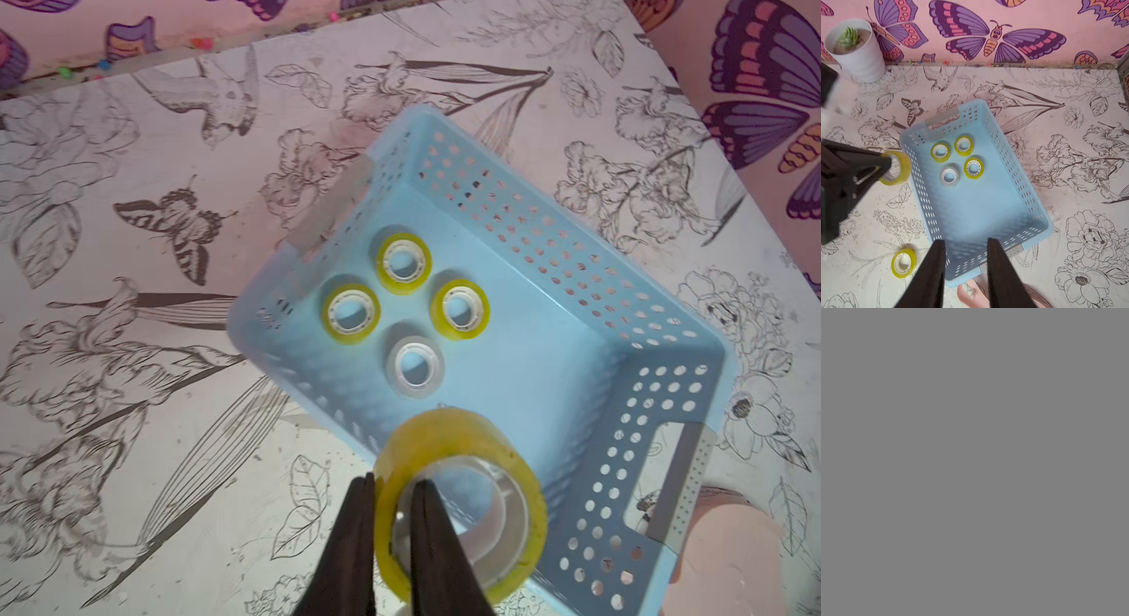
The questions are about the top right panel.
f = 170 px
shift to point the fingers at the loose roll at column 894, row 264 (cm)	left: 14.8, then down: 26.8
